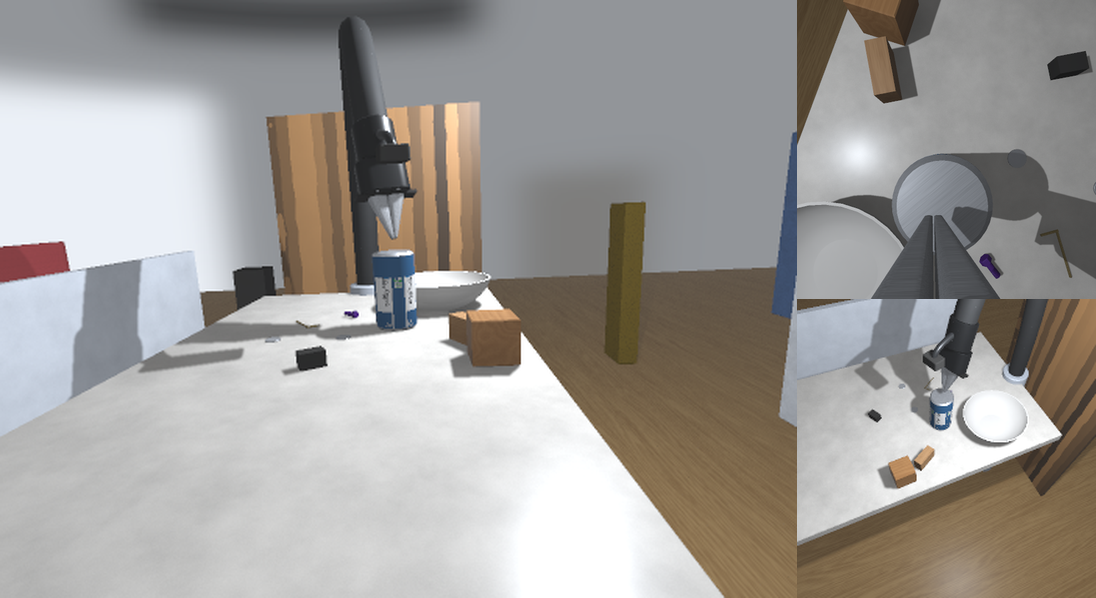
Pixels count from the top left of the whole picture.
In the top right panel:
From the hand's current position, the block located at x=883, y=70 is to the left.
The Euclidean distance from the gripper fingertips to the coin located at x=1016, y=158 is 172 millimeters.
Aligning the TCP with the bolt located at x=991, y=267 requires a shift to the right.
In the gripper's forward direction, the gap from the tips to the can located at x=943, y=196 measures 21 millimeters.
